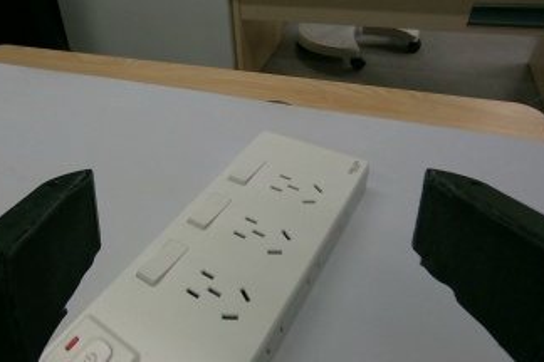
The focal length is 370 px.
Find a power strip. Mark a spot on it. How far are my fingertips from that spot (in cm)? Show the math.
Where the fingertips would meet: pixel (253, 181), depth ~ 11.2 cm
Power strip: pixel (202, 304), depth ~ 18.1 cm
Ahead = object depth - fingertip depth = 18.1 - 11.2 = 6.9 cm
Right of the fingertips ~ -2.0 cm
Down from the fingertips ~ 6.5 cm
Total distance = sqrt(ahead**2 + right**2 + down**2) = sqrt(6.9**2 + (-2.0)**2 + 6.5**2) = 9.7 cm
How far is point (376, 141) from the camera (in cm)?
30.8
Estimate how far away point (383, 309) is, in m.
0.196
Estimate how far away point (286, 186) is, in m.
0.241
